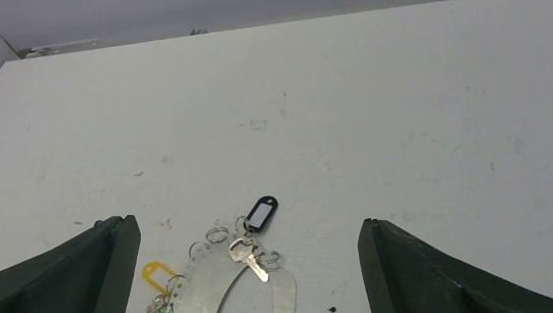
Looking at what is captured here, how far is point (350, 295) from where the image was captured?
1.231ft

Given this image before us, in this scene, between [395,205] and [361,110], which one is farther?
[361,110]

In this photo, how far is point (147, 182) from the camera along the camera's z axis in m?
0.532

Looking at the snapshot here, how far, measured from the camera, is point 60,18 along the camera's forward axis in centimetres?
81.0

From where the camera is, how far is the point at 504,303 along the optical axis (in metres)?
0.076

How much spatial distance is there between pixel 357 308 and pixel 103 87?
539mm

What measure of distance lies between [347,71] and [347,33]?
3.13 inches

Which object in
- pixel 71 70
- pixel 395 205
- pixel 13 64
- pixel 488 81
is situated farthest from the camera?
pixel 13 64

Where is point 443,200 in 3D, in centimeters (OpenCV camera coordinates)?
(15.1, 4.1, 41.0)

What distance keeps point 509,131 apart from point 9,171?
25.47 inches

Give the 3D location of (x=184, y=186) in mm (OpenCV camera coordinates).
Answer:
(-107, 35, 512)

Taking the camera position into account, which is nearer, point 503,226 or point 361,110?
point 503,226

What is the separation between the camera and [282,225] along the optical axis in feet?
1.442

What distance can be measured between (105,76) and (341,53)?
1.285ft

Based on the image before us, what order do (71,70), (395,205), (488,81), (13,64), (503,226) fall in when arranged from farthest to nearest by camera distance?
(13,64)
(71,70)
(488,81)
(395,205)
(503,226)

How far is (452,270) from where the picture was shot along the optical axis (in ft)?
0.313

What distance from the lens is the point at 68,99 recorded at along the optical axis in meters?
0.711

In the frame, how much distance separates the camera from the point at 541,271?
0.346 meters

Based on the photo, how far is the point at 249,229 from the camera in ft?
1.453

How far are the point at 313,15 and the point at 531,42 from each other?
31.4 centimetres

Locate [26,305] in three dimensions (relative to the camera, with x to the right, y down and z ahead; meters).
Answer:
(-0.044, 0.026, 0.075)

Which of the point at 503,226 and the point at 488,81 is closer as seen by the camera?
the point at 503,226

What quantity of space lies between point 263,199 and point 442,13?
0.344 meters
